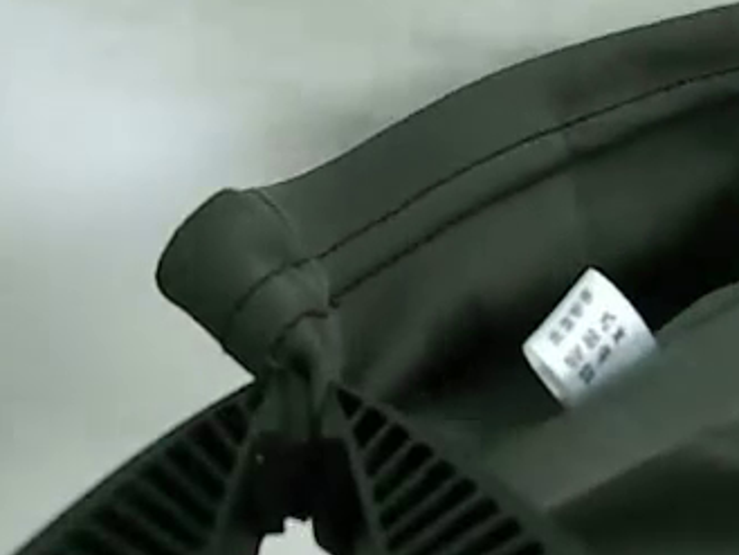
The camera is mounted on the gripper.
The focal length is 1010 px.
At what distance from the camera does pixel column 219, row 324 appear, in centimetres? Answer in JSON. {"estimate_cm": 14.3}
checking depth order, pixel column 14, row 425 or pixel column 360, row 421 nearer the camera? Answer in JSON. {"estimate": "pixel column 360, row 421"}
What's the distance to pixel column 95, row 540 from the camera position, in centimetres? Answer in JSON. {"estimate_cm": 9.9}
